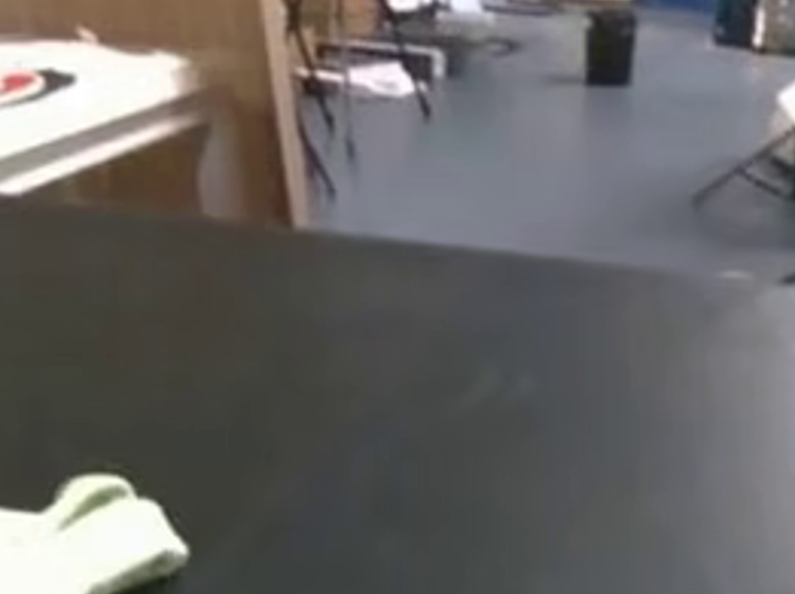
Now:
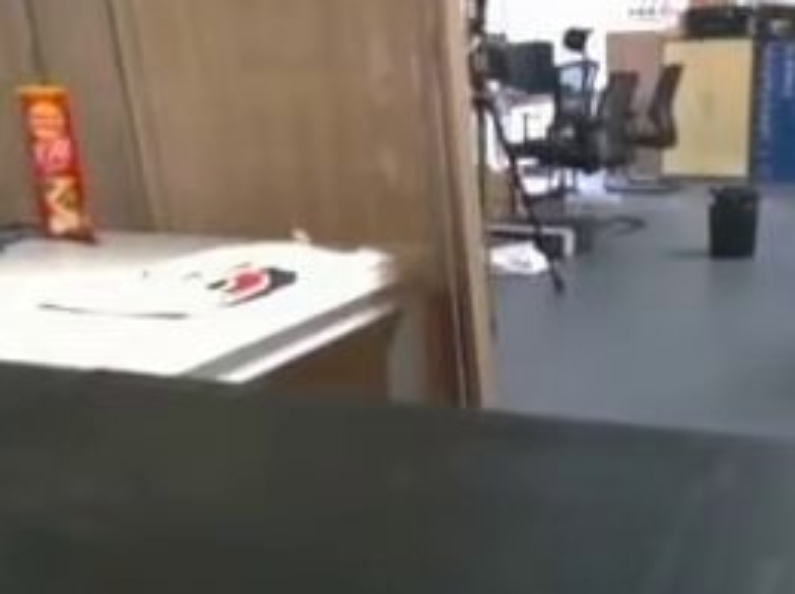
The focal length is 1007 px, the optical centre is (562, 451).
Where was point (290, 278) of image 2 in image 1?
[68, 81]
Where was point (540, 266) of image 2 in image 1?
[407, 88]
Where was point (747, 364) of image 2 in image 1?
[613, 196]
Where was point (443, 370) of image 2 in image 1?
[262, 189]
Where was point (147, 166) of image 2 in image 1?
out of view
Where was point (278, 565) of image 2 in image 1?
out of view
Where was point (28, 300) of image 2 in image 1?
out of view
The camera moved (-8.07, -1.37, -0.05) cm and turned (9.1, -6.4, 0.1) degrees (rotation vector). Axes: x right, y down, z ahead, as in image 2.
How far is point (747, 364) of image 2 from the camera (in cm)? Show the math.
Same point in image 1: (613, 196)
Lens distortion: small
Without the rotation = (613, 196) rotated by (-9.1, 6.4, -0.1) degrees = (724, 359)
Parallax in x = 724 - 747 = -23 px
Pixels from centre = 724 - 562 = 162 px
Depth = (focal length × move right - pixels from centre × move ahead) / parallax = (1007 × (-8.07) - 162 × (-0.05)) / (-23) = (-8126.49 - (-8.1)) / (-23) = -8118.39 / (-23) = 353.0 cm
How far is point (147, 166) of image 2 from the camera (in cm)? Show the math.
Same point in image 1: out of view, so can't triangulate
Depth ≈ 157.4 cm
